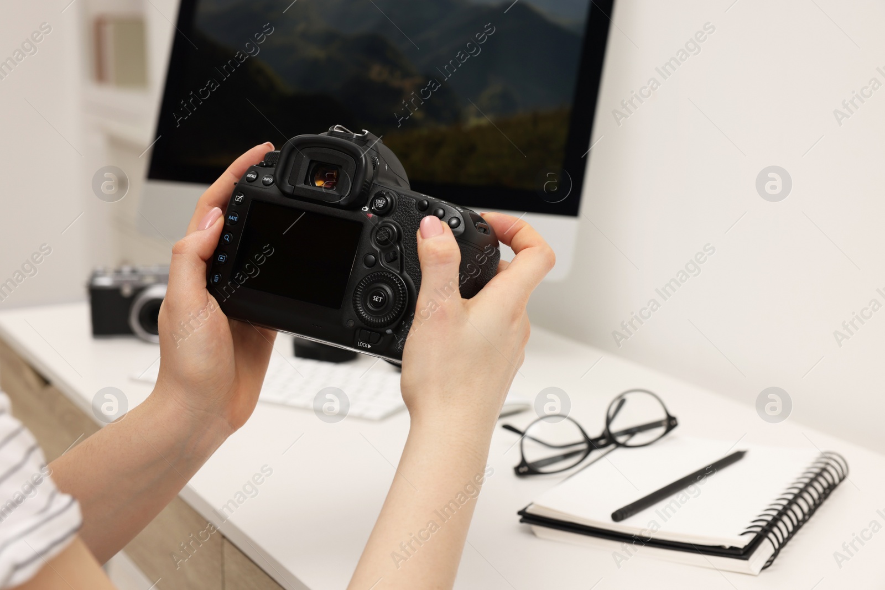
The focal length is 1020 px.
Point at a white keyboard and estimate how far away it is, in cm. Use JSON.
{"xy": [323, 375], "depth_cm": 82.4}
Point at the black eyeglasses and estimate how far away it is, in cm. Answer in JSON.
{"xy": [578, 446], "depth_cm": 71.8}
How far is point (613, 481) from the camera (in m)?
0.651
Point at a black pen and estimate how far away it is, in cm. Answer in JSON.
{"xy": [673, 486], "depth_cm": 63.3}
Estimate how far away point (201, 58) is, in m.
1.013
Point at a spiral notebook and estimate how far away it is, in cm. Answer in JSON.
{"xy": [694, 513], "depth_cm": 61.0}
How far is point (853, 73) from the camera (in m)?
0.735
